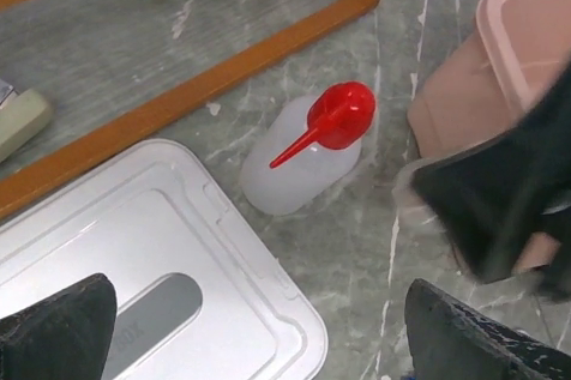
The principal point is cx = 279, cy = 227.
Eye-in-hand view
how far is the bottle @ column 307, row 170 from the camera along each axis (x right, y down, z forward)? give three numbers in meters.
(0.018, -0.036, 0.329)
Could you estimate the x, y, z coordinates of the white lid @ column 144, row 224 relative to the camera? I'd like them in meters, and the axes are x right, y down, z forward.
(-0.095, -0.002, 0.366)
